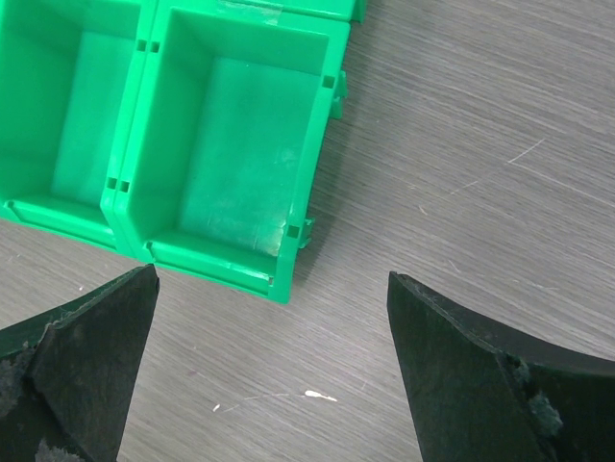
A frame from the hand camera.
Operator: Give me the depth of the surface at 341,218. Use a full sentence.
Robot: Looking through the camera, the surface at 341,218 is about 32.5 cm away.
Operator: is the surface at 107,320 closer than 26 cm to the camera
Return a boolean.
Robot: True
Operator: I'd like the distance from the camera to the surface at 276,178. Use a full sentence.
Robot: The estimated depth of the surface at 276,178 from the camera is 32.4 cm.
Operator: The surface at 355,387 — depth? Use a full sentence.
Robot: Looking through the camera, the surface at 355,387 is about 33.2 cm away.
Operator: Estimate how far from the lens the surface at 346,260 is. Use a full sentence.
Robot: Looking through the camera, the surface at 346,260 is about 32.6 cm away.
